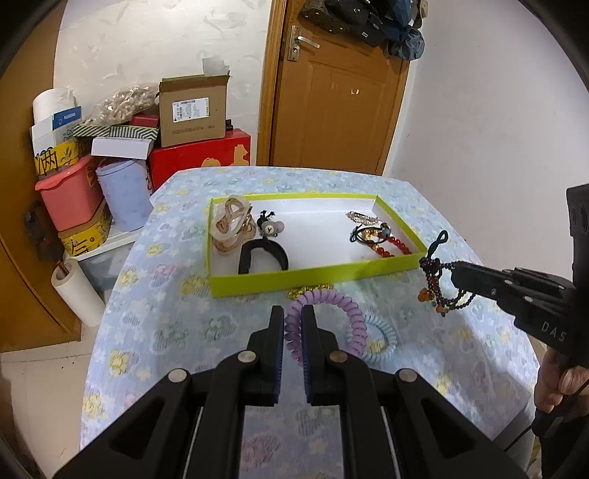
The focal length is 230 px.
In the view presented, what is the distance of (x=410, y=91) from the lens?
1047mm

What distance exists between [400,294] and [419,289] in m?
0.036

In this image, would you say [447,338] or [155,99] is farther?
[155,99]

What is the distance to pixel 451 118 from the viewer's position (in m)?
0.894

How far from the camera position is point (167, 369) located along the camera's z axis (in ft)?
0.511

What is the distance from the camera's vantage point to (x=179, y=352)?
0.170 m

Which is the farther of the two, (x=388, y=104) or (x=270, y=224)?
(x=388, y=104)

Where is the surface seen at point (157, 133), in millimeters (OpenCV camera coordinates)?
(-437, -391, 572)

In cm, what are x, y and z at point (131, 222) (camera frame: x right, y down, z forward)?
(-56.4, -10.7, 65.4)

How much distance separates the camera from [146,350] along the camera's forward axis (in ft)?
0.536

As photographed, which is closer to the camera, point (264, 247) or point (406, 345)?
point (406, 345)

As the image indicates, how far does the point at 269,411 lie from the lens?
14.5cm

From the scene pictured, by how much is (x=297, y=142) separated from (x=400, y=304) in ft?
3.251

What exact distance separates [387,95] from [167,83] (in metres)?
1.182

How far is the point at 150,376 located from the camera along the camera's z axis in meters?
0.146

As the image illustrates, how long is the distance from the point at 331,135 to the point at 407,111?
0.657 metres

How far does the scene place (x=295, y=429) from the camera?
13.5cm

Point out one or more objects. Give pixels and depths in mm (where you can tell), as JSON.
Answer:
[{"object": "lime-green tray", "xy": [294, 275], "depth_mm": 222}, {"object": "dark beaded bracelet", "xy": [434, 283]}, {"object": "purple coil hair tie", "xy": [342, 303]}, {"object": "pink bin", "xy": [70, 199]}, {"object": "black band", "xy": [263, 254]}, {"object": "light-blue coil tie", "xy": [390, 341]}]
